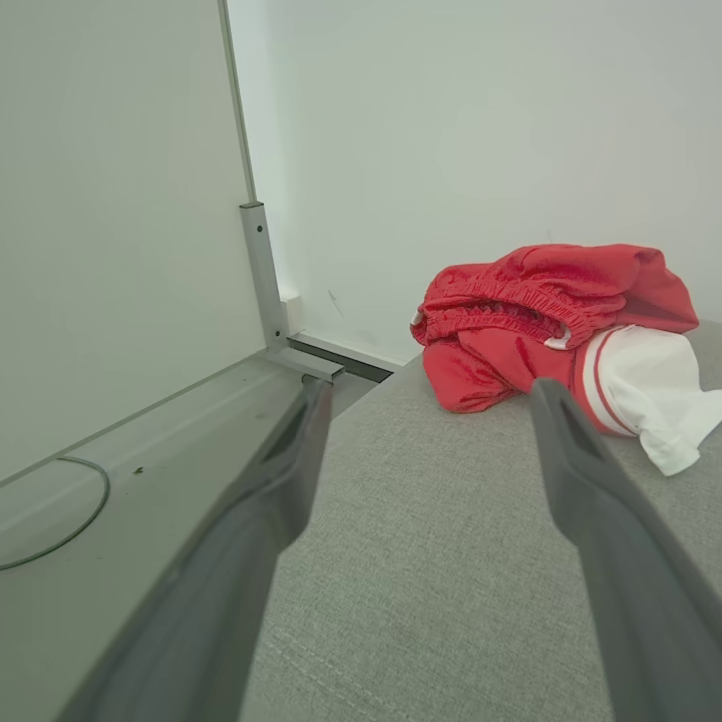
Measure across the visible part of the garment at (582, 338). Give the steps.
Actual size ≈ 22.7 cm
Edge pixels: (428, 292), (698, 373)
Size in pixels = sqrt((698 - 428)^2 + (373 - 292)^2) = 282 px
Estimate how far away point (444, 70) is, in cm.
70.4
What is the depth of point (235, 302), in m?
0.93
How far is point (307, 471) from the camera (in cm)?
8.8
